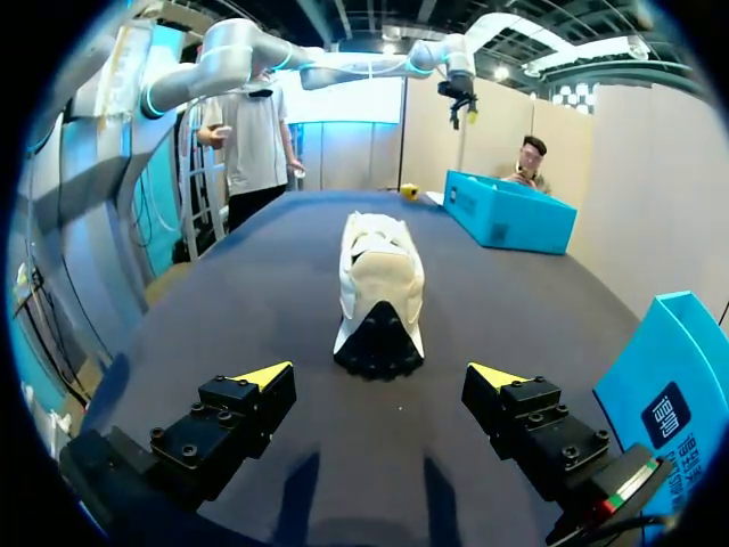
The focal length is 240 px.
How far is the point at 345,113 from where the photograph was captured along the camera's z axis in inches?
61.81

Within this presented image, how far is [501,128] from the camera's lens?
184.6 centimetres

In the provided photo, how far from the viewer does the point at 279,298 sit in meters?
0.33

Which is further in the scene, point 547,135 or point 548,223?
point 547,135

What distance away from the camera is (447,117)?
1.77 metres

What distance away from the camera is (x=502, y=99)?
1692 millimetres

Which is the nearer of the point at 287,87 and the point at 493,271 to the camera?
the point at 493,271

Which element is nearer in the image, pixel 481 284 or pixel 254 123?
pixel 481 284

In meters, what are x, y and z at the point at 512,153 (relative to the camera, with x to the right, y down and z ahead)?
(1.367, -1.320, 1.972)

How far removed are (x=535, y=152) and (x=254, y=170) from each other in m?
1.78

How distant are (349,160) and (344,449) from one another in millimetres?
2135

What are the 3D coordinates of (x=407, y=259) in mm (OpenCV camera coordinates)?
(21, -17, 191)

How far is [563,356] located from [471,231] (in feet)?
1.38

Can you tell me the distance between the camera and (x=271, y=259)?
1.401 ft

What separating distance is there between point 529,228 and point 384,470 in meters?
0.59

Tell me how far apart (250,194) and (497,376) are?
1251mm

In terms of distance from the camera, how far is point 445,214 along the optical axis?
747 millimetres

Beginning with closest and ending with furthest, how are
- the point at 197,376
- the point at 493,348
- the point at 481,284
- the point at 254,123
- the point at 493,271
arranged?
1. the point at 197,376
2. the point at 493,348
3. the point at 481,284
4. the point at 493,271
5. the point at 254,123

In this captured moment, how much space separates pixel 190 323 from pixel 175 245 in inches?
96.62

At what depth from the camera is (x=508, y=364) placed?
0.780 ft

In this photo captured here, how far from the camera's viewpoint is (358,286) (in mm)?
198

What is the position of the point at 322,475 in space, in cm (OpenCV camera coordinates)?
(-4.4, 15.0, 13.5)

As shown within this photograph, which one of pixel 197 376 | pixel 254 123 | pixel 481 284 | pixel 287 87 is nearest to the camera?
pixel 197 376
